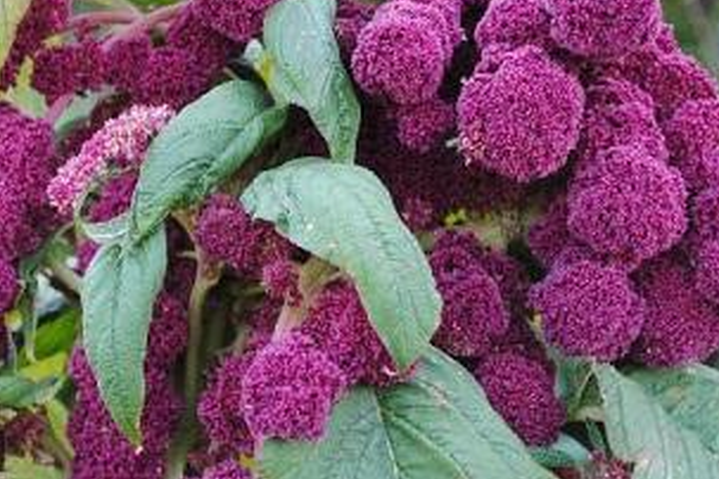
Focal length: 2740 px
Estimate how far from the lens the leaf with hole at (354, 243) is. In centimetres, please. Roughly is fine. 81
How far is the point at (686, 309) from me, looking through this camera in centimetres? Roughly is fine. 87
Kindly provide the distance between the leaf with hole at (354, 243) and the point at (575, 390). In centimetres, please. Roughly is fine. 13
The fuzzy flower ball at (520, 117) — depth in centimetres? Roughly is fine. 84
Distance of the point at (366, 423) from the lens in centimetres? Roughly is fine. 84
